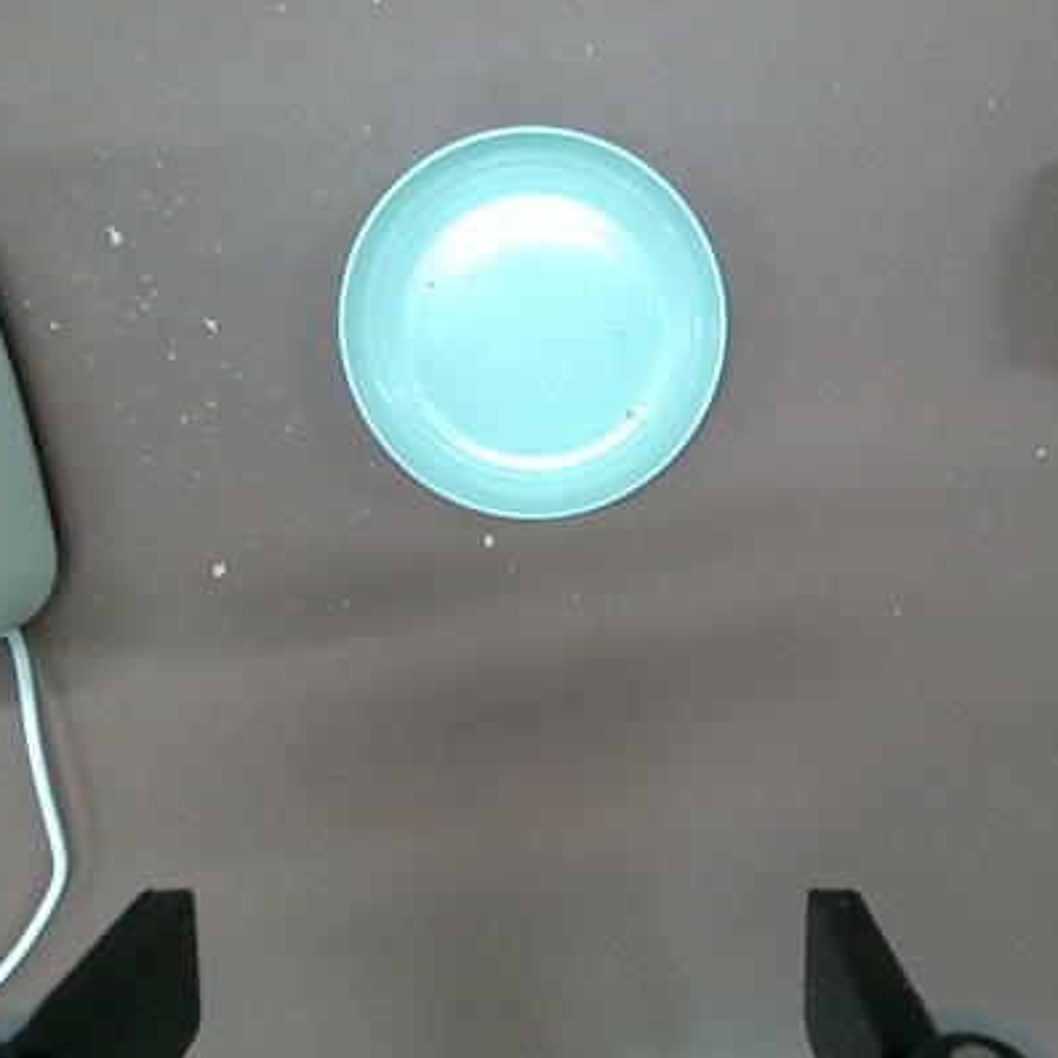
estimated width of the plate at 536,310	20 centimeters
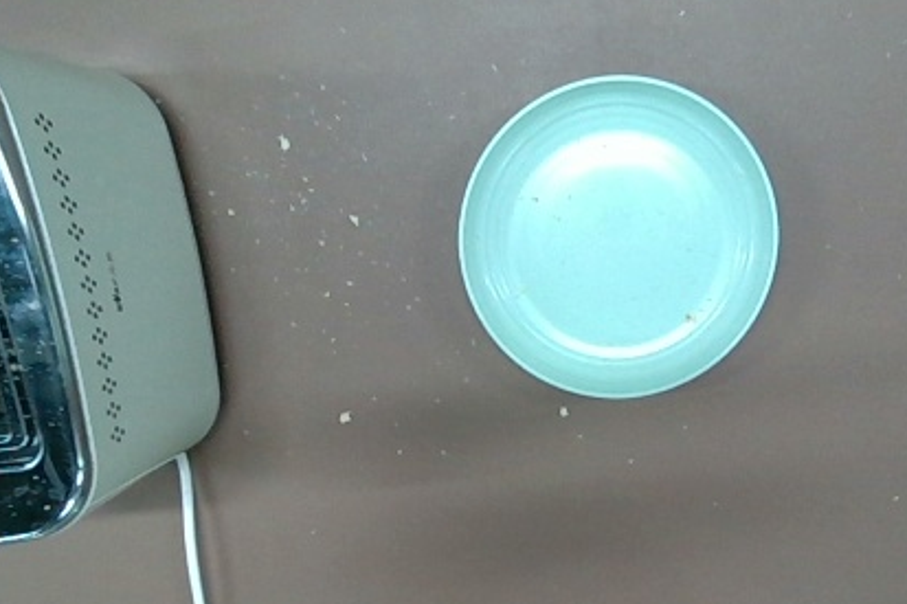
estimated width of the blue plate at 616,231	20 centimeters
